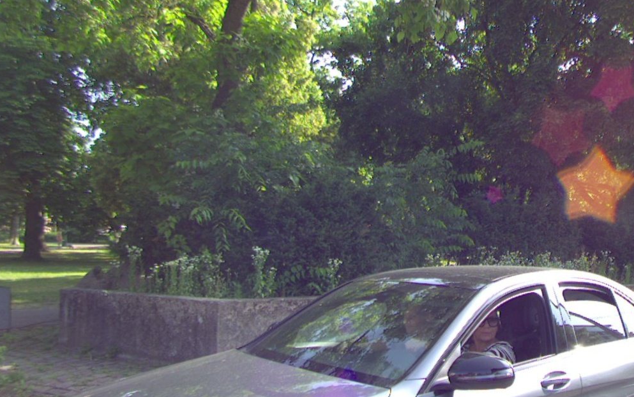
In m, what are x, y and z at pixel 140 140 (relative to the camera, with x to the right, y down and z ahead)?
(-3.02, -0.93, 11.82)

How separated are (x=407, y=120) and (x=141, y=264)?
10367 mm

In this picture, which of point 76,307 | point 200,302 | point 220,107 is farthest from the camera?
point 220,107

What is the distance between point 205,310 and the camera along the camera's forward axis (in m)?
7.43

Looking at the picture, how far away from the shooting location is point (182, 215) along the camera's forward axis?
9.11m

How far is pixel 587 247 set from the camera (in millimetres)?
14718

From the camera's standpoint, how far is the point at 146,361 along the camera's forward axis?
25.3 ft

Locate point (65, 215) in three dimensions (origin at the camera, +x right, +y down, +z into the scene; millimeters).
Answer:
(-15055, 1136, 41468)

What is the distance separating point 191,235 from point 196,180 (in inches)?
28.6

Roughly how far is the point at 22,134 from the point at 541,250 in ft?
93.9

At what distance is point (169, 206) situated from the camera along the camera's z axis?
9761mm

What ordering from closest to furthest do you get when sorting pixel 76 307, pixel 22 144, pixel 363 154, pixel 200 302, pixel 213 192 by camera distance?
pixel 200 302, pixel 76 307, pixel 213 192, pixel 363 154, pixel 22 144

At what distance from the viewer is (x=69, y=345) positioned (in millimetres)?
8464

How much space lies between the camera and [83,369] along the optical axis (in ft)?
23.8

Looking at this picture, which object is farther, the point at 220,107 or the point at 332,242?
the point at 220,107

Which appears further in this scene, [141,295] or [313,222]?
[313,222]

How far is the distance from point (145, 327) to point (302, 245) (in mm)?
2446

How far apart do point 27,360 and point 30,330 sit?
1.68 metres

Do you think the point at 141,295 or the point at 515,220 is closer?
the point at 141,295

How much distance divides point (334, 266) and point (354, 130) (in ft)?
49.9

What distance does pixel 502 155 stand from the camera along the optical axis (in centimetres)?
1363

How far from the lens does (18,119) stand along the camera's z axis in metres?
33.2

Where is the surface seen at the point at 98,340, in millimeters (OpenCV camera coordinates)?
(-2663, 1699, 8219)
